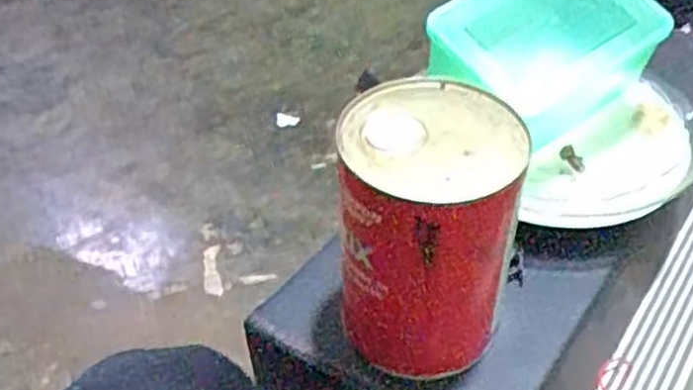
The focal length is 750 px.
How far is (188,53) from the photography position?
55.86 inches

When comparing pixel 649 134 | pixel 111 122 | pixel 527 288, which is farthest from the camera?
pixel 111 122

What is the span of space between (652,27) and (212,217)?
734mm

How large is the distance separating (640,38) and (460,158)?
0.732 feet

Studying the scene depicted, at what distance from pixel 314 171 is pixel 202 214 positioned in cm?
17.5

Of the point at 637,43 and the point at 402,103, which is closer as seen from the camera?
the point at 402,103

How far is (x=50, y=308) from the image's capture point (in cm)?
102.3

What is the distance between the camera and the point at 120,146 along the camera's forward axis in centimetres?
124.2

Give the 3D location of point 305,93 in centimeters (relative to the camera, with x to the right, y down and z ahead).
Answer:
(-6.6, -17.3, 131.2)

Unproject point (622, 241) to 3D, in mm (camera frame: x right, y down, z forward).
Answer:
(194, 32, 508)

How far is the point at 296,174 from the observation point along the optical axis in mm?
1146

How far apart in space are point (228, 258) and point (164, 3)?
64.7 centimetres

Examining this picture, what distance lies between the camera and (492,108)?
394mm

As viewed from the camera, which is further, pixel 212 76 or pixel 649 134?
pixel 212 76

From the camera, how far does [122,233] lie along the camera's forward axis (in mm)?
1092

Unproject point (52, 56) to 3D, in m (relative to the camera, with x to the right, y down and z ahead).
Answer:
(-0.526, -0.248, 1.433)

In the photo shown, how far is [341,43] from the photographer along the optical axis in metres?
1.42

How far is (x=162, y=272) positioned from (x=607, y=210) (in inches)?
28.03

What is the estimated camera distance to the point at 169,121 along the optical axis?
4.445 ft

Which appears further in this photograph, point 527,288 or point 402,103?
point 527,288

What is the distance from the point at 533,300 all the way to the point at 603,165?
127mm

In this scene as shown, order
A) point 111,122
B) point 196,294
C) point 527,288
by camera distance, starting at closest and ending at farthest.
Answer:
point 527,288
point 196,294
point 111,122

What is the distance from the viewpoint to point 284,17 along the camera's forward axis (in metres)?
1.46
